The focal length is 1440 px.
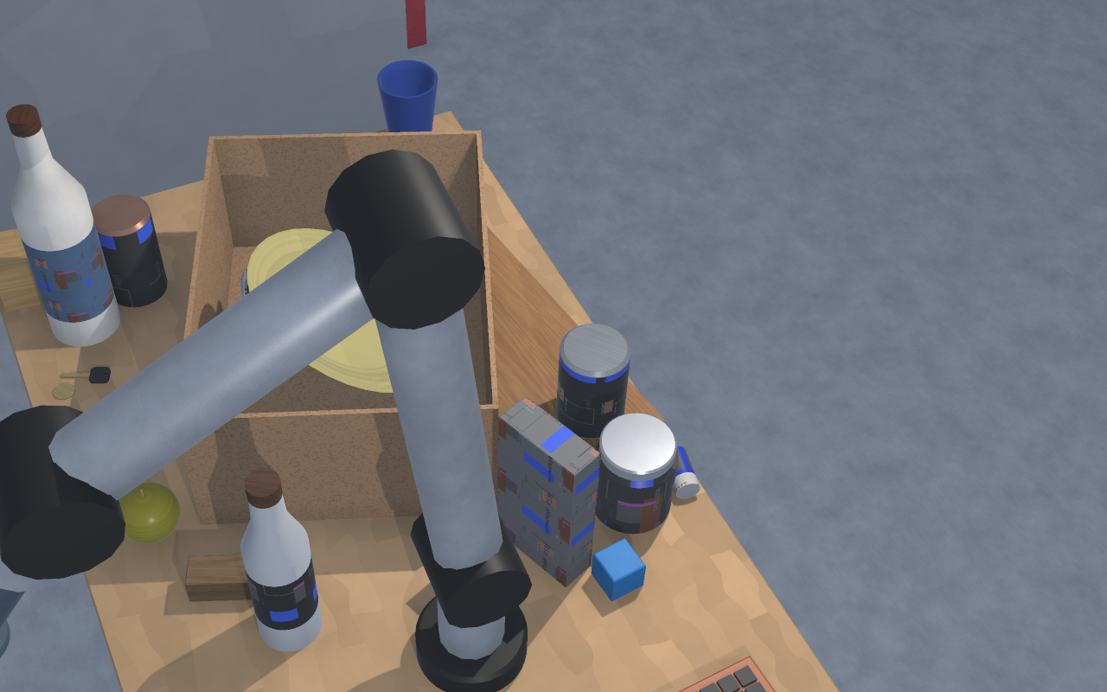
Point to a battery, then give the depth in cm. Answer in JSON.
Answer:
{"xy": [685, 477], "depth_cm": 148.8}

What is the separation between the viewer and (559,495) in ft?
4.35

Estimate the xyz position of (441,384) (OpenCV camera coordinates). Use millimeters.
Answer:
(-79, 27, 1019)

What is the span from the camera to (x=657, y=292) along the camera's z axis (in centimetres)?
274.1

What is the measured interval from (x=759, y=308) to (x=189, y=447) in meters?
1.88

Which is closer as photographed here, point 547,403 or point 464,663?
point 464,663

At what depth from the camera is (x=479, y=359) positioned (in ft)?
5.29

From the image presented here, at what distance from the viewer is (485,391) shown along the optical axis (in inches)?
62.33

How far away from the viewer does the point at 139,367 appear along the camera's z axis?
159.3cm

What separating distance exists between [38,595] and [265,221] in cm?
91.5

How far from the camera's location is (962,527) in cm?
240.8

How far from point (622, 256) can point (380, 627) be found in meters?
1.51

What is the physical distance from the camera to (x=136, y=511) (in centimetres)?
140.4

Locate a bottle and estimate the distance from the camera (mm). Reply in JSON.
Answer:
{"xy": [278, 567], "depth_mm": 1264}

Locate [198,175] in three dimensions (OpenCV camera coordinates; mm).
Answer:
(-498, -239, 2023)

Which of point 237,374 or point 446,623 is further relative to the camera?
point 446,623

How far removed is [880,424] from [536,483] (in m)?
1.34

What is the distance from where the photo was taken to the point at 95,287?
61.49 inches

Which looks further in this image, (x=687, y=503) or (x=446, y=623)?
(x=687, y=503)
